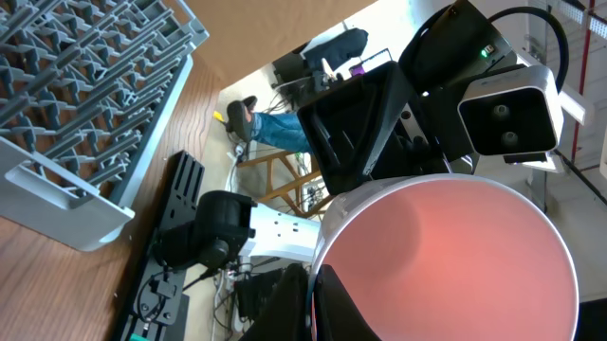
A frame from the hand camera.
Could you estimate how far the spot at pixel (228,297) is from the camera? (Unit: inches) Roughly 73.0 inches from the viewpoint.
Is the spot at pixel (405,19) nearer to the camera than the spot at pixel (375,174), or the other way round? It looks like the spot at pixel (375,174) is nearer.
Is the gap between the camera and the spot at pixel (468,192) smaller than 1.8 inches? (Y/N) N
Which is closer to where the photo was taken from, the spot at pixel (172,167) or the spot at pixel (116,181)? The spot at pixel (116,181) is in front.
Distance from camera to the spot at pixel (143,112): does it exceed 40 inches? (Y/N) N
Quick check: how far is the spot at pixel (228,297) from the spot at pixel (116,181)? (Unit: inches) I'd say 63.6 inches.
